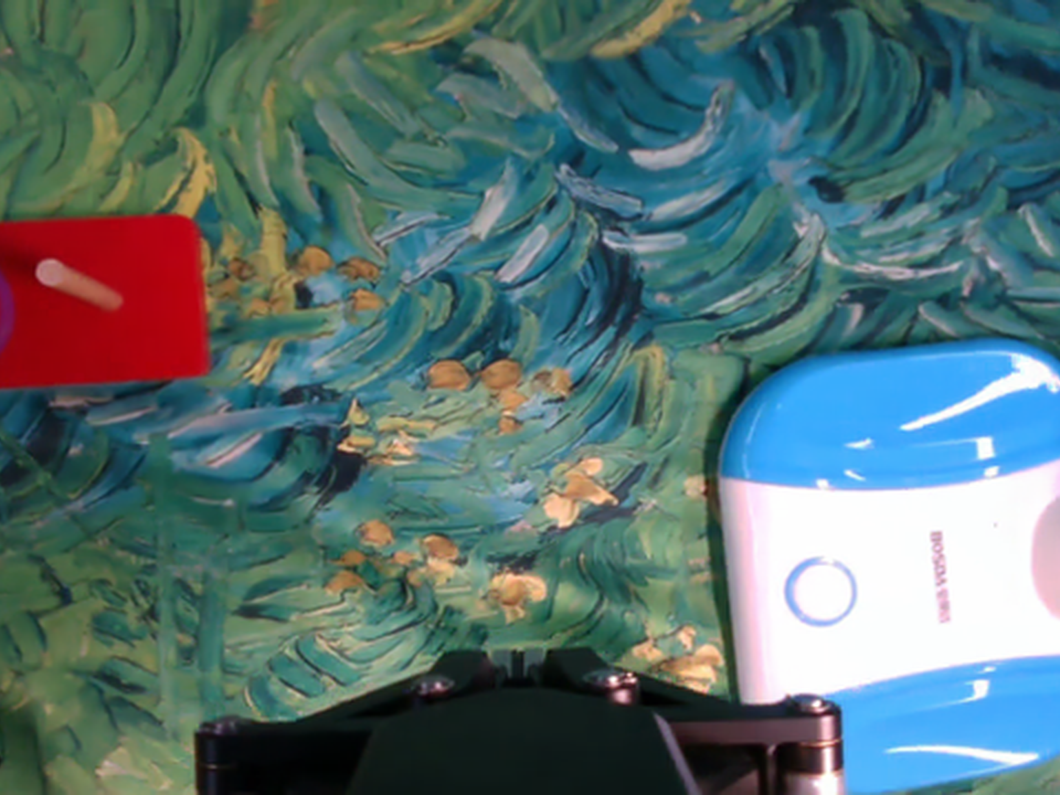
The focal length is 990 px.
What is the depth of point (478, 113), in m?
0.389
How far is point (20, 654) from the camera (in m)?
0.367
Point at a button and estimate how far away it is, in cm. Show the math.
Position in the image: (818, 584)
Endpoints: (821, 557), (821, 626)
Apparent size = 626 - 557 = 69 px
True size ≈ 2.6 cm
Depth = focal length * true size / apparent size = 990 * 2.6 / 69 = 37.3 cm
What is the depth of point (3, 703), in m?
0.367
